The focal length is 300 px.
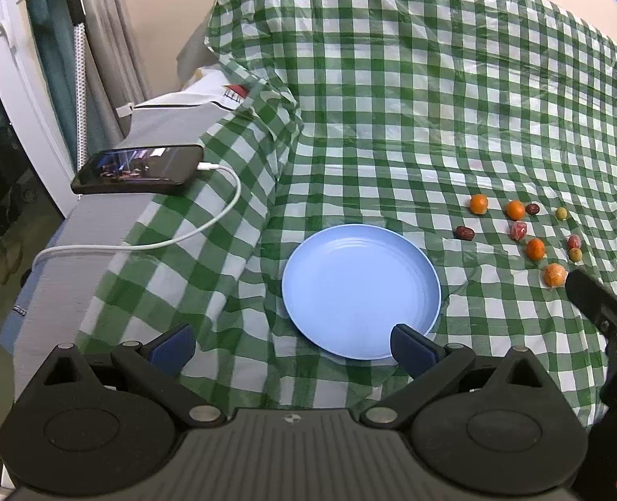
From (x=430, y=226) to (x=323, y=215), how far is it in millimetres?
175

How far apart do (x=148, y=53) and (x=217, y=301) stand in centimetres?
90.7

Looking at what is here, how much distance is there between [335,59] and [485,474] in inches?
25.43

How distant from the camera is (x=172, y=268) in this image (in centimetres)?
25.3

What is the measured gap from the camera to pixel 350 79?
539 millimetres

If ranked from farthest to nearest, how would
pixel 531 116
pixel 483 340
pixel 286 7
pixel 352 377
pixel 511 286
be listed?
pixel 531 116
pixel 286 7
pixel 511 286
pixel 483 340
pixel 352 377

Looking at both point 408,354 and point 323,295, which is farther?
point 323,295

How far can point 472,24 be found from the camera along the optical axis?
0.430 metres

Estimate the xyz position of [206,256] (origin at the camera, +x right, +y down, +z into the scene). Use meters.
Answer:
(-0.104, 0.006, 0.293)

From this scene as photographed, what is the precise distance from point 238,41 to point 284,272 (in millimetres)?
490

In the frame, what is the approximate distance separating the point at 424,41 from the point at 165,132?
0.526 metres

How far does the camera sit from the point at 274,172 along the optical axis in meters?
0.466

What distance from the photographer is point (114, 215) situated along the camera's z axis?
0.823 feet

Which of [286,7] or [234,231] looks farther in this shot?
[286,7]

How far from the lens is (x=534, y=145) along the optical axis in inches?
20.76

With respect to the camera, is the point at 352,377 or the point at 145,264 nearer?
the point at 145,264

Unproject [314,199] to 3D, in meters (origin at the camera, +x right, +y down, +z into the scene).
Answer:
(0.009, -0.084, 0.489)

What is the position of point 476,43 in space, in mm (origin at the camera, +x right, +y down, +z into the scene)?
(367, -442, 455)

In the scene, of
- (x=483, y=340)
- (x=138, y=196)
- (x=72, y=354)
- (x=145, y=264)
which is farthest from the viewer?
(x=483, y=340)

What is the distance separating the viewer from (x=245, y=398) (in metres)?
0.242

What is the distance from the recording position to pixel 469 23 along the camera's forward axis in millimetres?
430

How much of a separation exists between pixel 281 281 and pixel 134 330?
0.685ft

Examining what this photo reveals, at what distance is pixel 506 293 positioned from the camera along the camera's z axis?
36.6cm
